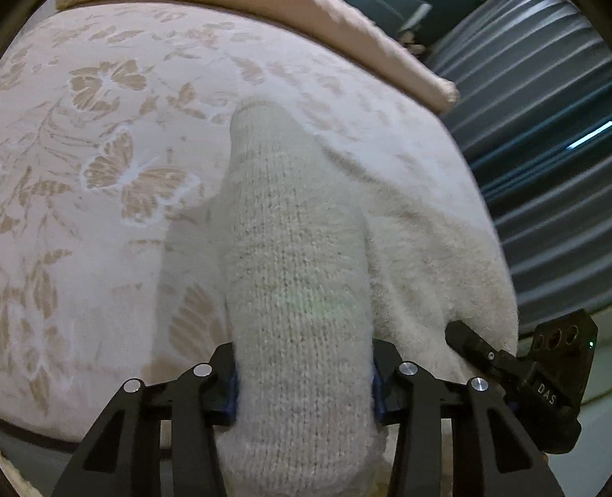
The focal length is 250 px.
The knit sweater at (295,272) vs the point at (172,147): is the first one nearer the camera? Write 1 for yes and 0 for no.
1

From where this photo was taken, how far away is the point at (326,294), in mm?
around 80 mm

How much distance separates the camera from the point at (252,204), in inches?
around 3.8 in

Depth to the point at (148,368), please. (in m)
around 0.124 m

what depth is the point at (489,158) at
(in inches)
around 46.1 in

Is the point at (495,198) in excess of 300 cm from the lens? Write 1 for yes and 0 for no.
0

